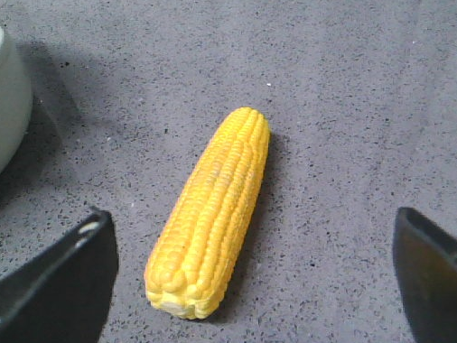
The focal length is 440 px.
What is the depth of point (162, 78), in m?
0.431
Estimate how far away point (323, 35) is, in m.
0.478
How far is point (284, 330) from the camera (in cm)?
26.4
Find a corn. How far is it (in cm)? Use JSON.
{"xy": [213, 204], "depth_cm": 26.7}
